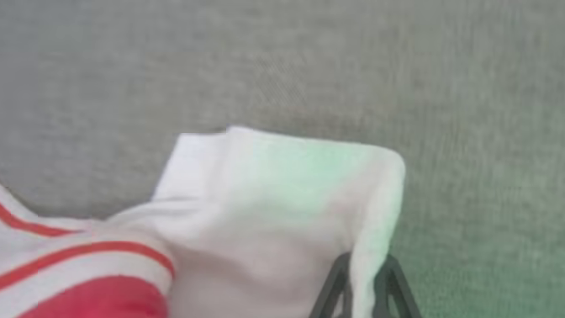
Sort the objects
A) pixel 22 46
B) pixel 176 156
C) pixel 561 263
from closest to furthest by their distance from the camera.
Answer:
pixel 561 263 → pixel 176 156 → pixel 22 46

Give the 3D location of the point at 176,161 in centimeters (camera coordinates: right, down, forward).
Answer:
(-3.2, 0.1, 13.5)

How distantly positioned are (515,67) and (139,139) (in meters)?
0.121

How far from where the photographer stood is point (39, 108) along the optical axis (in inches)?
6.42

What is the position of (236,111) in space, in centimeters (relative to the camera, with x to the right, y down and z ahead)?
(-1.4, -1.5, 13.8)

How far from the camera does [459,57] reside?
0.123 metres

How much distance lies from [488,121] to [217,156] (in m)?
0.078

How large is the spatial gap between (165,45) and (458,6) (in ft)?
0.328

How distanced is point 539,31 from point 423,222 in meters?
0.071

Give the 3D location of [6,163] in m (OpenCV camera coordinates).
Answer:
(-0.094, 0.002, 0.160)

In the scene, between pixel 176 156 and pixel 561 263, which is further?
pixel 176 156

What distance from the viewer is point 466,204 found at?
0.356 feet

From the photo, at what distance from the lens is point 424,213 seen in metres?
0.111

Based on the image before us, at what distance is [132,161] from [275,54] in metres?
0.058

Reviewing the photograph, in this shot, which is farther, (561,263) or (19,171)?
(19,171)

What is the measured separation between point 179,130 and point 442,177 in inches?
3.33

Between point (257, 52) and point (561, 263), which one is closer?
point (561, 263)

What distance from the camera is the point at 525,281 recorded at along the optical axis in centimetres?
9.8

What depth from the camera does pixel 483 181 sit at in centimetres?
10.9

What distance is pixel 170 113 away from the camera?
0.146 metres

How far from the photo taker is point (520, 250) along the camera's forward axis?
0.101 metres

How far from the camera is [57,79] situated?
0.165 m

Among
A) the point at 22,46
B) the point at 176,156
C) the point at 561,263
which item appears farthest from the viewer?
the point at 22,46
